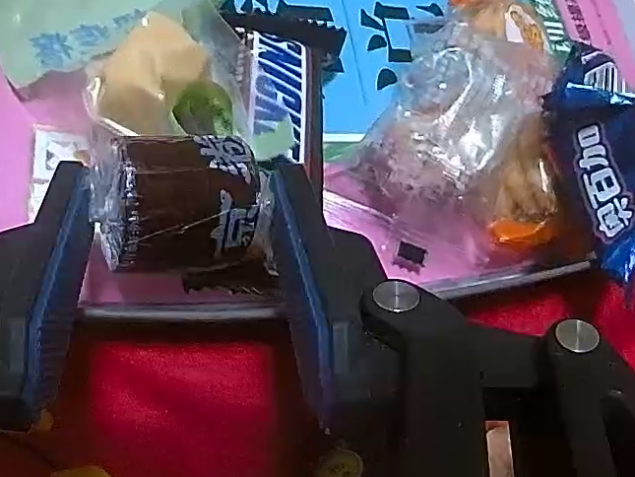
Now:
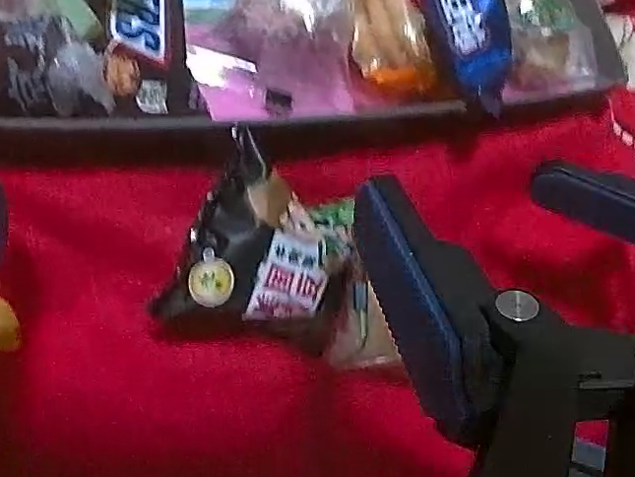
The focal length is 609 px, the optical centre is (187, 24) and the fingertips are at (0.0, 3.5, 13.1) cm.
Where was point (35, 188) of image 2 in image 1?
[152, 367]
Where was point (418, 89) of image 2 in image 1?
[547, 241]
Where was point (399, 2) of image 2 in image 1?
[534, 143]
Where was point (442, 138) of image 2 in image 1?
[561, 292]
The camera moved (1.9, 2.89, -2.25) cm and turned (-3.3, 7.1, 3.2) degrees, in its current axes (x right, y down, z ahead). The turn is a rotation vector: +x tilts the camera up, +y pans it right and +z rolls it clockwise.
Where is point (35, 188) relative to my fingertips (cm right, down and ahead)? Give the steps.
In image 1: (152, 367)
Lens distortion: too large to triangulate
Estimated depth: about 14.8 cm
Right of the camera: about -3.9 cm
Down from the camera: about 4.2 cm
From the fingertips = (right, down, depth) - fingertips = (-3.9, 4.2, 14.8) - (0.0, 3.5, 13.1) = (-3.9, 0.7, 1.7) cm
Between the fingers? no
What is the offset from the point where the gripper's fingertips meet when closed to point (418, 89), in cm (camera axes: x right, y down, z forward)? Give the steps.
In image 1: (547, 241)
Lens distortion: too large to triangulate
Estimated depth: about 18.6 cm
Right of the camera: about 7.5 cm
Down from the camera: about 2.1 cm
From the fingertips = (right, down, depth) - fingertips = (7.5, 2.1, 18.6) - (0.0, 3.5, 13.1) = (7.5, -1.4, 5.5) cm
Between the fingers? no
